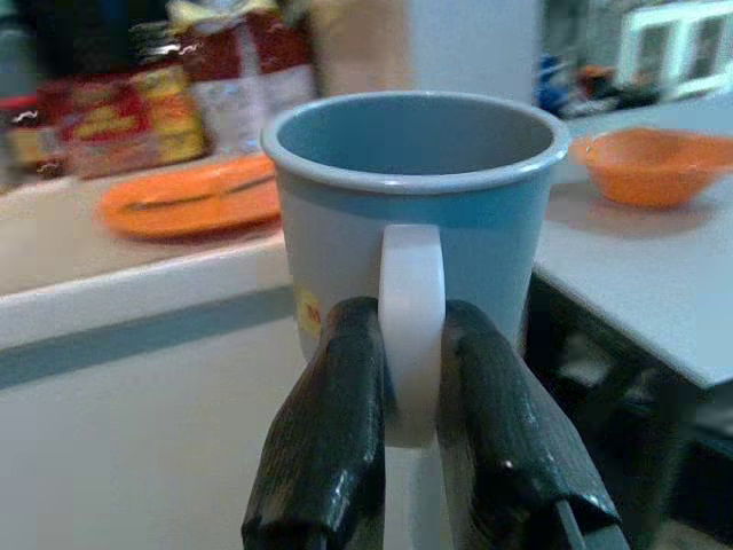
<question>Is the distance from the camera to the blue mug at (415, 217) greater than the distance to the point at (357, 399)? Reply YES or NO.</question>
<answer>YES</answer>
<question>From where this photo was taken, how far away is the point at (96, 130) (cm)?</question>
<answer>59.1 centimeters</answer>
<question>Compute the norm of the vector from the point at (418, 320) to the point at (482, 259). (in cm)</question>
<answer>3.7 centimeters</answer>
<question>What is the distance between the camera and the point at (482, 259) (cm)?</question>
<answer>11.3 centimeters</answer>
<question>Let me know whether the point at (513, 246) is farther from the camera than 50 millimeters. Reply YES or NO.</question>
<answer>YES</answer>
